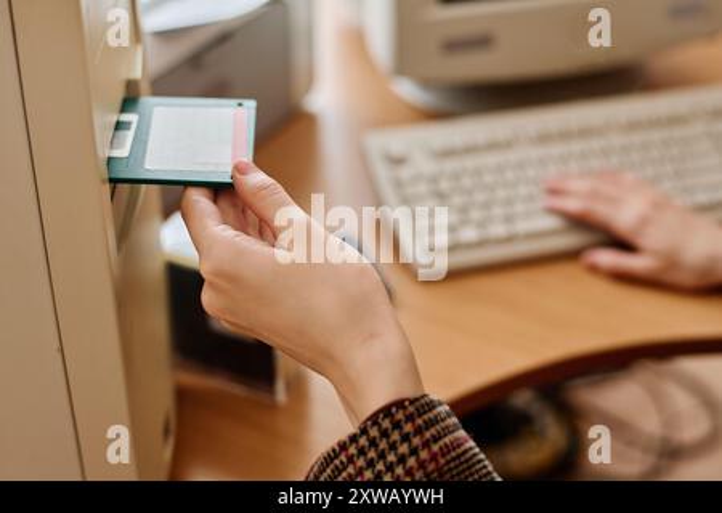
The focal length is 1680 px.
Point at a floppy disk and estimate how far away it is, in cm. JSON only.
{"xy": [182, 140], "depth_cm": 99.6}
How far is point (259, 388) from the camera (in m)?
1.216
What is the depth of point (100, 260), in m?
0.962
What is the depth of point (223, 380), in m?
1.231
